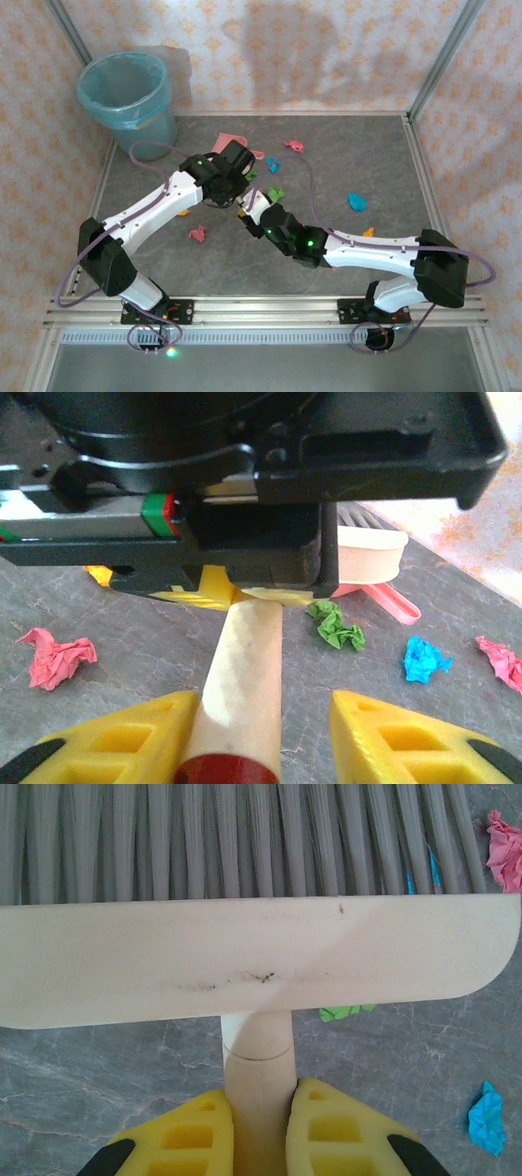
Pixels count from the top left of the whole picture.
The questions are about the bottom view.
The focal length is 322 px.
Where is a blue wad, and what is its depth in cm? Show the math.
Pixel: (487, 1118)
Opposite edges: (483, 1088), (489, 1153)
Span in the image = √((489 − 483)² + (1153 − 1088)²) = 65 px
True span ≈ 7.5 cm
Distance = focal length × true span ÷ span in the image = 322 × 7.5 ÷ 65 = 37.2 cm
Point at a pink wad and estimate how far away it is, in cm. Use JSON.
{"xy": [506, 849], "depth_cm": 31.5}
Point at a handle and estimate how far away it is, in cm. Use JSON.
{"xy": [261, 1069], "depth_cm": 8.2}
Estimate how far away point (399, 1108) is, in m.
0.347
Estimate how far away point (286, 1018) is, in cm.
8.6
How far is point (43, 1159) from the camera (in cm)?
23.4
